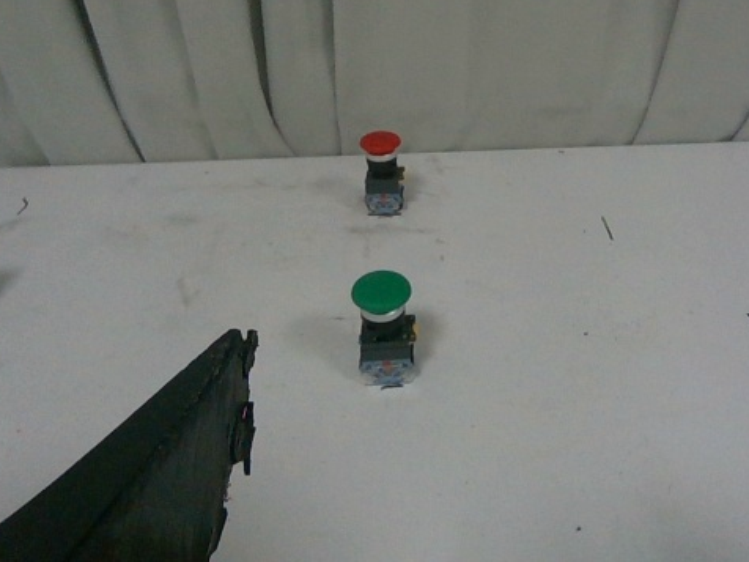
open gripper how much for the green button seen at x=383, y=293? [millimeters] 37 millimeters
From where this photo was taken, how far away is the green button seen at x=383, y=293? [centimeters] 40.4 centimeters
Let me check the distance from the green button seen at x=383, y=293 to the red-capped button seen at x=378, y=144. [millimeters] 211 millimeters
